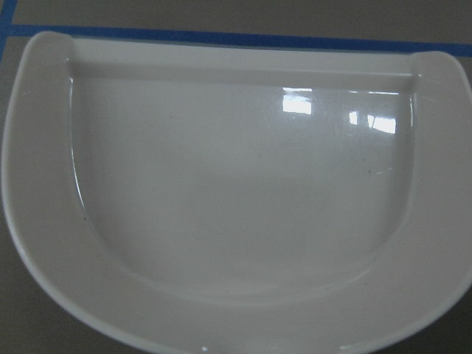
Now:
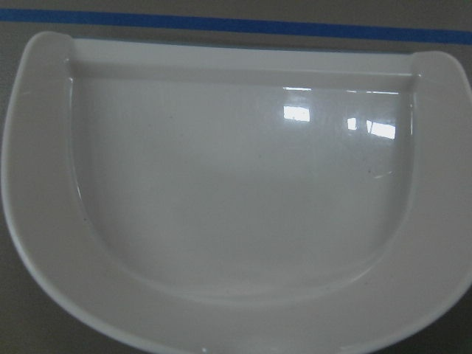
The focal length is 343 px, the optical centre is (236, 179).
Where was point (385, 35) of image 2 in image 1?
[396, 48]
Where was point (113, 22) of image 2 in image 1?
[139, 36]
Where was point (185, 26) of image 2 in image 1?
[206, 41]
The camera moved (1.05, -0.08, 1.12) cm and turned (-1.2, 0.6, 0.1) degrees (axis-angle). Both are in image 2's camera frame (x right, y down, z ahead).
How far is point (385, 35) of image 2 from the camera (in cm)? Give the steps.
Match in image 1: (396, 48)
Lens distortion: small
With the camera's turn undone = (396, 48) rotated by (1.2, -0.6, -0.1) degrees = (393, 40)
Disparity in x = 393 - 385 = 8 px, too small to triangulate
Estimated depth ≈ 23.1 cm
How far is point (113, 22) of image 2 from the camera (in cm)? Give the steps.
Match in image 1: (139, 36)
Lens distortion: small
With the camera's turn undone = (139, 36) rotated by (1.2, -0.6, -0.1) degrees = (134, 27)
Disparity in x = 134 - 113 = 21 px
Pixels from centre = 134 - 236 = -102 px
Depth = (focal length * move right - pixels from centre * move ahead) / disparity = (343 * 1.05 - (-102) * 1.12) / 21 = (360.15 - (-114.24)) / 21 = 474.39 / 21 = 22.6 cm
